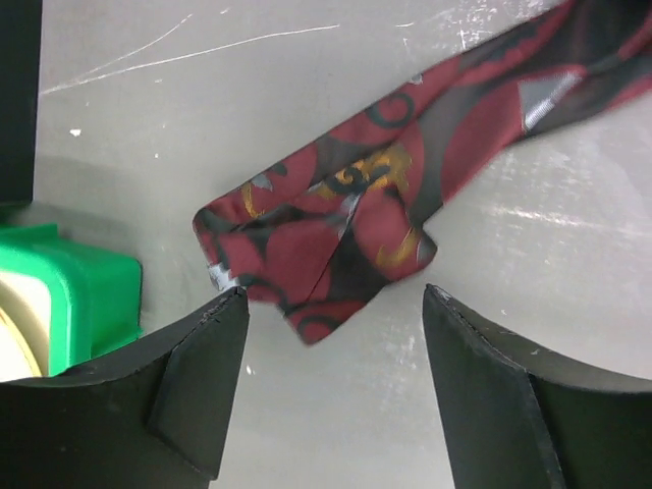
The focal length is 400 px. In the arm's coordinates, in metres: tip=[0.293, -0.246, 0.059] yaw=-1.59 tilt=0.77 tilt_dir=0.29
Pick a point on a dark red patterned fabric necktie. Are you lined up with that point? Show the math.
Dark red patterned fabric necktie: pixel (322, 229)
Going straight down, the gripper lands at: (356, 275)
Error right in the picture ≈ -0.014 m
Error up in the picture ≈ 0.022 m
Picture right, in the arm's axes = (cos(yaw), sin(yaw)) = (cos(-1.59), sin(-1.59)) = (-0.019, -1.000)
Picture up, in the arm's axes = (-sin(yaw), cos(yaw)) = (1.000, -0.019)
Move = error right × picture right + error up × picture up = -0.014 × (-0.019, -1.000) + 0.022 × (1.000, -0.019) = (0.022, 0.014) m
New position = tip + move = (0.293, -0.246) + (0.022, 0.014) = (0.315, -0.232) m
Distance to move = √(0.022² + 0.014²) = 0.026 m
Lined up (within 0.02 m)? 0.026 ≥ 0.02, so no
